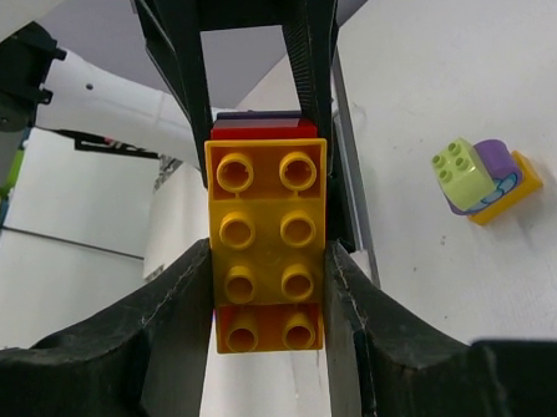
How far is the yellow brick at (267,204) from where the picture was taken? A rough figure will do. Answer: roughly 5 inches
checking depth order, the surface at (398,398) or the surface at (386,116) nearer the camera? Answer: the surface at (398,398)
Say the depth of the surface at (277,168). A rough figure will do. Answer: roughly 5 inches
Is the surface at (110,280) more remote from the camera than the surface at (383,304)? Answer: yes
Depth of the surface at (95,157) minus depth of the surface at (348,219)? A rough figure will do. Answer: roughly 76 inches
